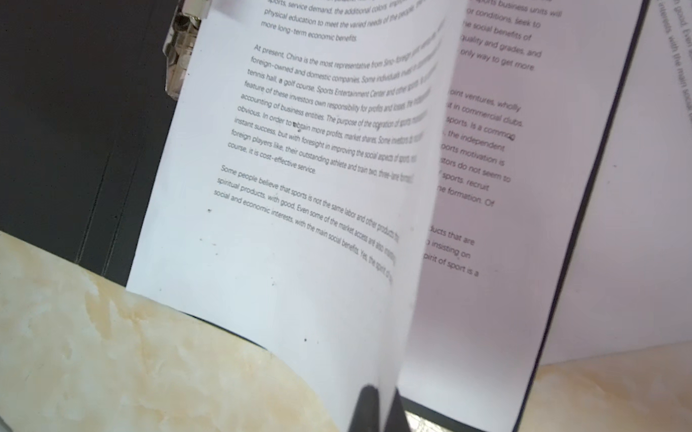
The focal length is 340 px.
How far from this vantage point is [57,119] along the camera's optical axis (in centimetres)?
22.0

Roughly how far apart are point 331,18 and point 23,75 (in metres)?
0.197

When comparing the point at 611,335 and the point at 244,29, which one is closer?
the point at 611,335

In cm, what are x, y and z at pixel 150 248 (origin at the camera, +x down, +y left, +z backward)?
(1.7, 10.9, -20.2)

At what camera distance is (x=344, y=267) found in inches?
6.72

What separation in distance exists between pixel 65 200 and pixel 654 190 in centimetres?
31.4

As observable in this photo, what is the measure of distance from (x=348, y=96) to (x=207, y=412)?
17.6 centimetres

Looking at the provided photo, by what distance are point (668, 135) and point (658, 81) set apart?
0.024m

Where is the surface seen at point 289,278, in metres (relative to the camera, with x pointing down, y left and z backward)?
(0.030, 0.028, -0.180)

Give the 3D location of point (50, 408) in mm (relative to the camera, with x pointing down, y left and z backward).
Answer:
(106, 174, -219)

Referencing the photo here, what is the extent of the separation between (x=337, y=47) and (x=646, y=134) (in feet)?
0.499

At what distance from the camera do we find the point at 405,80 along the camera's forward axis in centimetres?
16.4

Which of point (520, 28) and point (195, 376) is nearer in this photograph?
point (520, 28)

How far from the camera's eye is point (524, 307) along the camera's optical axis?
153mm

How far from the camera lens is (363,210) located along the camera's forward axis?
0.555 ft

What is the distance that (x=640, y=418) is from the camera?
14.0 centimetres

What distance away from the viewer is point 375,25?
17.0cm

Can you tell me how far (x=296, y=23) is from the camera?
18.2cm

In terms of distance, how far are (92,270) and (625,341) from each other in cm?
28.2

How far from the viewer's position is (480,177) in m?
0.158

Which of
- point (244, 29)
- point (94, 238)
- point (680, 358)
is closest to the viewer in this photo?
point (680, 358)

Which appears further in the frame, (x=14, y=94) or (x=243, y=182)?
(x=14, y=94)

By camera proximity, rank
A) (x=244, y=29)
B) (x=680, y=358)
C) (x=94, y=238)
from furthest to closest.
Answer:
(x=94, y=238) > (x=244, y=29) > (x=680, y=358)
